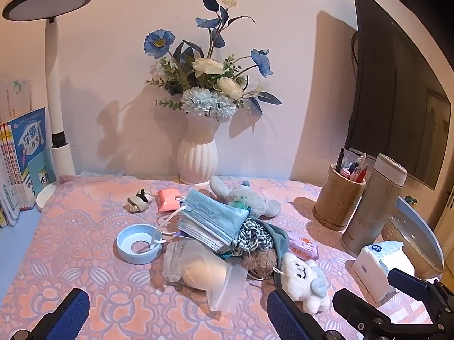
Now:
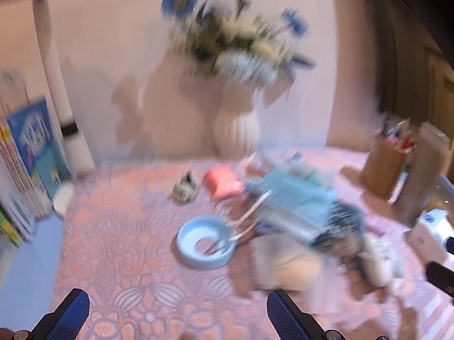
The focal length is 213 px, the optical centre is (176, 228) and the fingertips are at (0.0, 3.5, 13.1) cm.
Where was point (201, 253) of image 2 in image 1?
[134, 251]
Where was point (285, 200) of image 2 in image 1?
[200, 213]
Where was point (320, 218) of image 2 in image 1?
[227, 231]
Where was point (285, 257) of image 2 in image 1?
[191, 259]
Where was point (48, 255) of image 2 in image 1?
[23, 237]
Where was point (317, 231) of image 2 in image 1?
[223, 242]
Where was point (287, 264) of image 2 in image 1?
[191, 265]
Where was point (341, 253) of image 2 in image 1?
[252, 266]
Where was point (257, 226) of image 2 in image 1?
[178, 233]
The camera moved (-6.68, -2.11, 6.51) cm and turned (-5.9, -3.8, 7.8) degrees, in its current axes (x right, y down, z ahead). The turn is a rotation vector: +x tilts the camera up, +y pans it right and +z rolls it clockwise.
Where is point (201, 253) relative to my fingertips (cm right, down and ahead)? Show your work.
In image 1: (134, 251)
Lens distortion: small
Without the rotation = (134, 251) rotated by (5.9, 3.8, -7.8) degrees = (151, 233)
Shift in x = 151 - 201 = -50 px
Pixels from centre = 151 - 176 = -25 px
Depth = (focal length · move right - pixels from centre · move ahead) / shift = (213 · (-6.68) - (-25) · 6.51) / (-50) = (-1422.84 - (-162.75)) / (-50) = -1260.09 / (-50) = 25.2 cm
Right of the camera = (x - centre x) · depth / focal length = (201 - 176) · 25.2 / 213 = 3.0 cm
Down from the camera = (y - centre y) · depth / focal length = (253 - 228) · 25.2 / 213 = 3.0 cm
From the fingertips = (right, down, depth) - fingertips = (3.0, 3.0, 25.2) - (0.0, 3.5, 13.1) = (3.0, -0.5, 12.1) cm
Between the fingers? no
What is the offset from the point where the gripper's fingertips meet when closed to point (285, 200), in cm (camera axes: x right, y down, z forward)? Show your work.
In image 1: (200, 213)
Lens distortion: too large to triangulate
Estimated depth ≈ 19.0 cm
Right of the camera ≈ 10.8 cm
Down from the camera ≈ -2.8 cm
From the fingertips = (right, down, depth) - fingertips = (10.8, -2.8, 19.0) - (0.0, 3.5, 13.1) = (10.8, -6.3, 5.9) cm
Between the fingers? no
